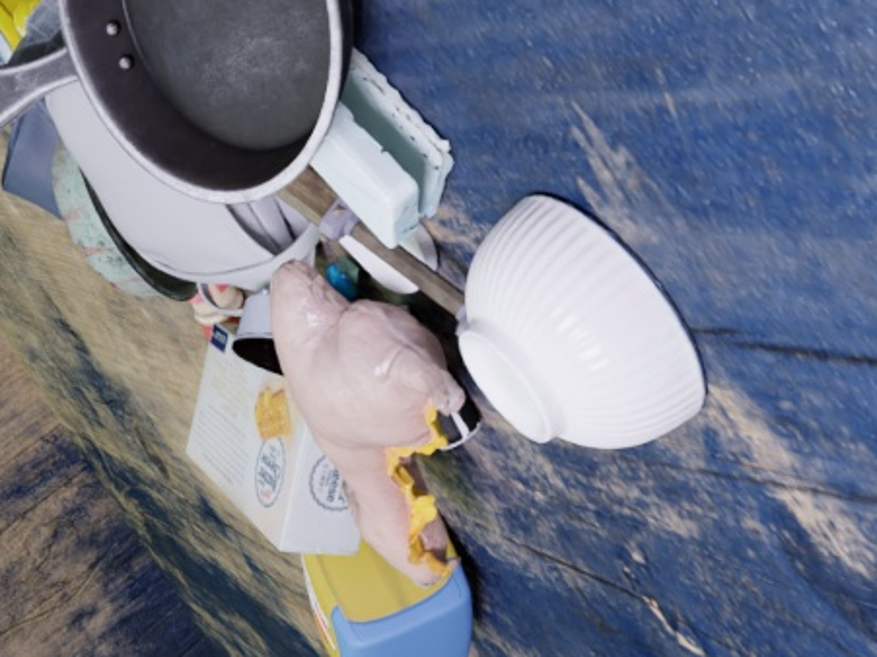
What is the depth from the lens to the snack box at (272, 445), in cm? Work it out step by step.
Edges: (215, 335), (345, 554)
True span parallel to the image plane ≈ 17.4 cm
Span in the image = √((345 − 215)² + (554 − 335)²) = 255 px
Focal length ≈ 1780 px
Distance = focal length × true span / span in the image = 1780 × 17.4 / 255 = 121.5 cm
